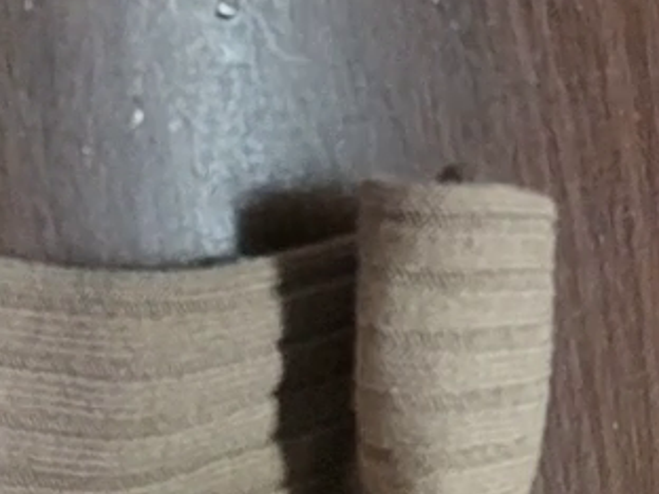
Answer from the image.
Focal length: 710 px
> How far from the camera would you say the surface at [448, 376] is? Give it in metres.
0.074 metres.
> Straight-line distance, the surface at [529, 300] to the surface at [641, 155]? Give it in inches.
2.7 inches.
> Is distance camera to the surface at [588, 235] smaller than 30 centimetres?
Yes.
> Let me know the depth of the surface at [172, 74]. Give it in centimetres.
8.2 centimetres.
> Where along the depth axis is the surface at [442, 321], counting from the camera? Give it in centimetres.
7.4 centimetres.
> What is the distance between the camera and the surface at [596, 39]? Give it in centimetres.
12.0 centimetres.
